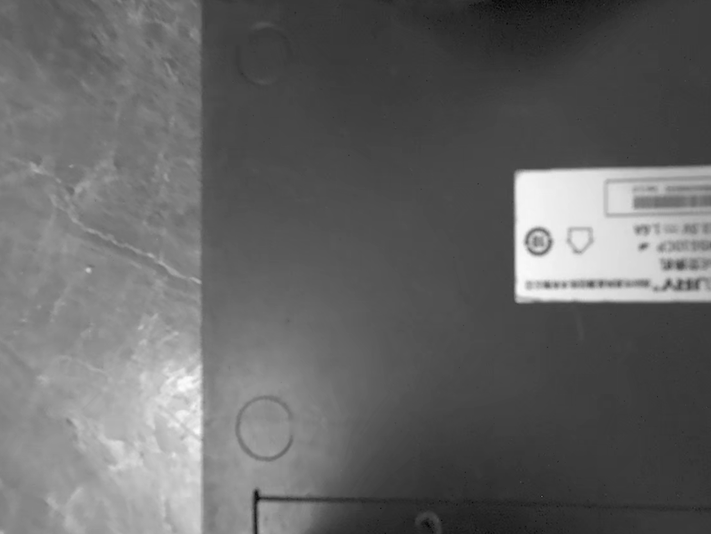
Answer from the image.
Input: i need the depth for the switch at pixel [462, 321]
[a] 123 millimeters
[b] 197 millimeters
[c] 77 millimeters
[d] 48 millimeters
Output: [c] 77 millimeters
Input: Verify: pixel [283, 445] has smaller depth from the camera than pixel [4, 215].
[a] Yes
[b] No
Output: [a] Yes
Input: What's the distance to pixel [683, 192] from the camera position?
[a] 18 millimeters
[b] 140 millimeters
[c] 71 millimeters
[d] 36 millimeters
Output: [c] 71 millimeters
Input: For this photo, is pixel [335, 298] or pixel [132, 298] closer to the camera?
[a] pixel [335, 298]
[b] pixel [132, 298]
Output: [a] pixel [335, 298]
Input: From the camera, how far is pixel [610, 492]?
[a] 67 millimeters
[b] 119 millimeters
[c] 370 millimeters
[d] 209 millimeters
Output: [a] 67 millimeters
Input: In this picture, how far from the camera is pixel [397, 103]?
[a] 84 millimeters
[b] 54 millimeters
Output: [a] 84 millimeters
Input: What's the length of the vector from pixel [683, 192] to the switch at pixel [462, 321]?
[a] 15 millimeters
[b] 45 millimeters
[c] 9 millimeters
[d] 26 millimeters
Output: [b] 45 millimeters
